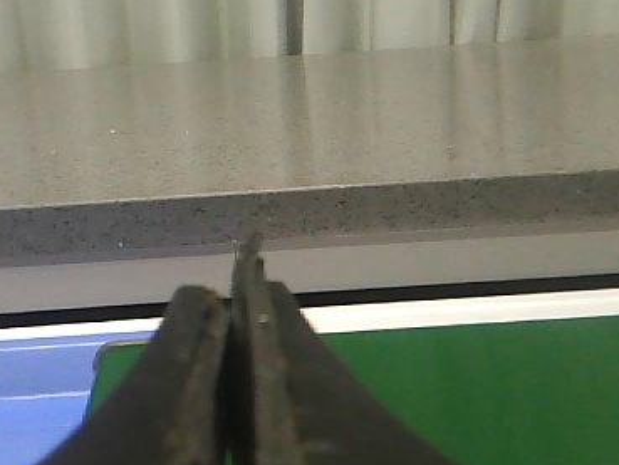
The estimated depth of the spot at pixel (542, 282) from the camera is 26 inches.
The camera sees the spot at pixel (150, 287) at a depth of 25 inches.
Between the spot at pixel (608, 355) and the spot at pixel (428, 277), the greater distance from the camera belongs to the spot at pixel (428, 277).
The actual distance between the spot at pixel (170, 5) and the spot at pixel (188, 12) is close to 1 inch.
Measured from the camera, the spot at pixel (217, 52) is 48 inches away.
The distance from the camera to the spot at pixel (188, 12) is 46 inches.
